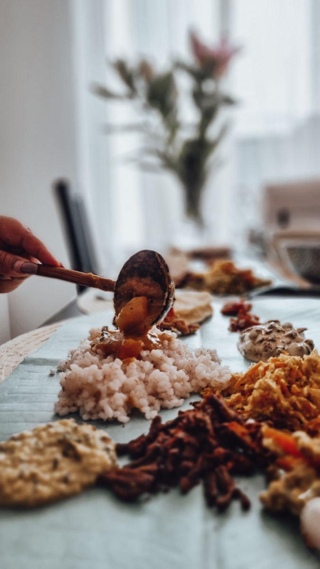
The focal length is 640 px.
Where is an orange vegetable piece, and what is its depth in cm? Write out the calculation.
Location: (283, 441)
Edges: (264, 426), (303, 456)
Size in the image = sqrt((303 - 264)^2 + (456 - 426)^2) = 49 px
True size ≈ 3.5 cm
Distance from the camera = focal length * true size / size in the image = 640 * 3.5 / 49 = 45.7 cm
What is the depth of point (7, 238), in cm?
64.8
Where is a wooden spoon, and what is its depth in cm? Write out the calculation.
Location: (128, 282)
Edges: (37, 270), (173, 288)
Size in the image = sqrt((173 - 37)^2 + (288 - 270)^2) = 137 px
True size ≈ 13.2 cm
Distance from the camera = focal length * true size / size in the image = 640 * 13.2 / 137 = 61.7 cm
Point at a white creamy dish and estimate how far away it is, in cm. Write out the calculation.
Location: (273, 341)
Edges: (237, 343), (311, 339)
Size in the image = sqrt((311 - 237)^2 + (343 - 339)^2) = 74 px
True size ≈ 7.6 cm
Distance from the camera = focal length * true size / size in the image = 640 * 7.6 / 74 = 65.7 cm
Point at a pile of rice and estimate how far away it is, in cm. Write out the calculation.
Location: (135, 380)
Edges: (61, 389), (227, 369)
Size in the image = sqrt((227 - 61)^2 + (389 - 369)^2) = 167 px
True size ≈ 14.9 cm
Distance from the camera = focal length * true size / size in the image = 640 * 14.9 / 167 = 57.1 cm
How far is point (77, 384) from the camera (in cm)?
56.0
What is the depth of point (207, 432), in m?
0.484
